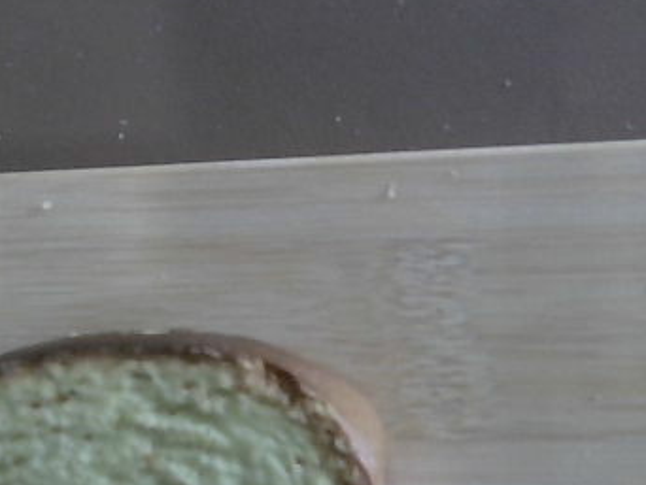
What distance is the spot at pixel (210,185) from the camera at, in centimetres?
17.7 centimetres.
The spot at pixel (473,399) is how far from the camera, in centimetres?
16.8 centimetres.
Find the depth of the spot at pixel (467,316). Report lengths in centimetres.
16.9 centimetres.
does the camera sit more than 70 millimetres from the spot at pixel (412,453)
Yes.
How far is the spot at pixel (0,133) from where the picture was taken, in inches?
7.8 inches.
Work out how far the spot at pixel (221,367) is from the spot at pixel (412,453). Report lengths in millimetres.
43 millimetres.
